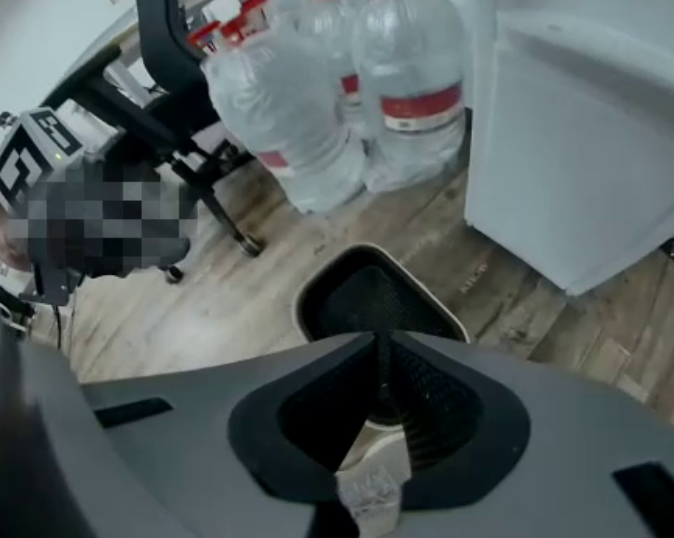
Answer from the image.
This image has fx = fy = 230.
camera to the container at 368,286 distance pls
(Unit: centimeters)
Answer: about 40.5cm
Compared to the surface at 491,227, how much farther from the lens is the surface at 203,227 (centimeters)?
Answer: about 50.5cm
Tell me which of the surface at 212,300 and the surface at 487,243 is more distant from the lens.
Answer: the surface at 212,300
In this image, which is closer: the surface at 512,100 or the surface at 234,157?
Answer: the surface at 512,100
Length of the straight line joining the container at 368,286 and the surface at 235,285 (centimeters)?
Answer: about 48.3cm
